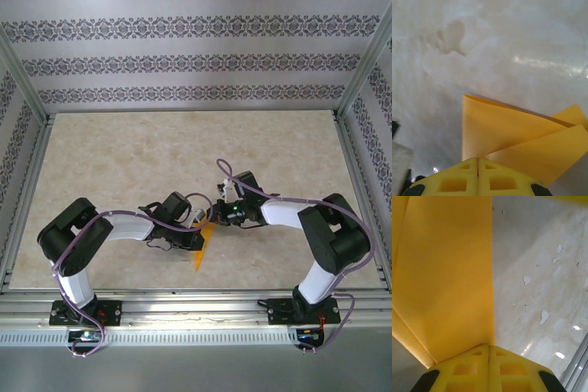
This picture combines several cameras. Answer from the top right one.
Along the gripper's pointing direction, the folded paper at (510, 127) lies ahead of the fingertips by 0.7 inches.
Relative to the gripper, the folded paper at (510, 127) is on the right.
